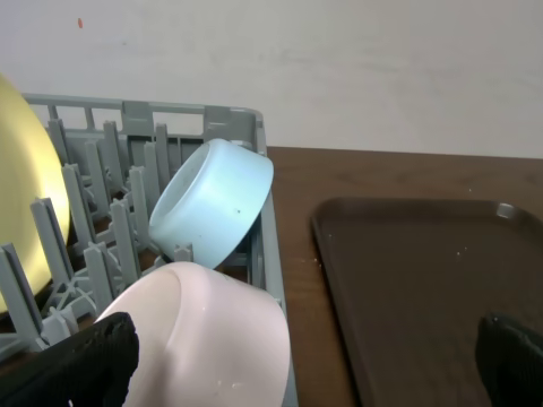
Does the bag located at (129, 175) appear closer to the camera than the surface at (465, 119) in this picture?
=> No bag in view, so I can't say.
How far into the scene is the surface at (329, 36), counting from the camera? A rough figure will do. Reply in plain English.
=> Around 53 cm.
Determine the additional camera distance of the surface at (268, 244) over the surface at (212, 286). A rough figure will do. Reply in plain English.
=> The gap is 7 cm.
